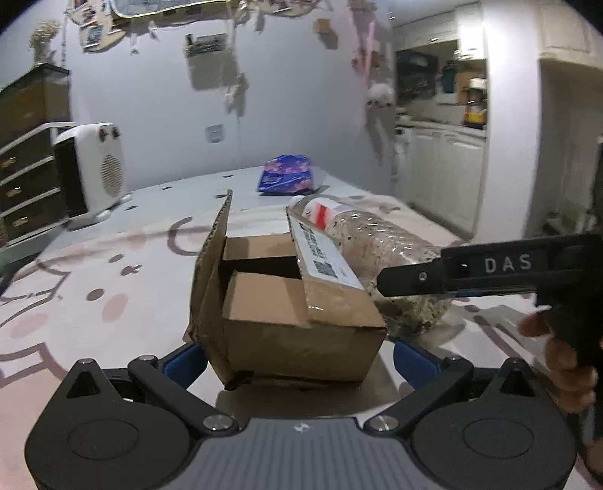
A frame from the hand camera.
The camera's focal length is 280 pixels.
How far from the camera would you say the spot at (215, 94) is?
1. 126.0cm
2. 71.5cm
2
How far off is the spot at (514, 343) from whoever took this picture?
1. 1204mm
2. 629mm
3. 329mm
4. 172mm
4
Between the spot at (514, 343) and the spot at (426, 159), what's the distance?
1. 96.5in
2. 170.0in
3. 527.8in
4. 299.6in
1
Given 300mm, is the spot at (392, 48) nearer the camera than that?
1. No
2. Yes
1
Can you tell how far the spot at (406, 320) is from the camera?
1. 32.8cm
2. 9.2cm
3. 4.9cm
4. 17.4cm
4
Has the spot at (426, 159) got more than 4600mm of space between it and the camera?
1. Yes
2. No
2
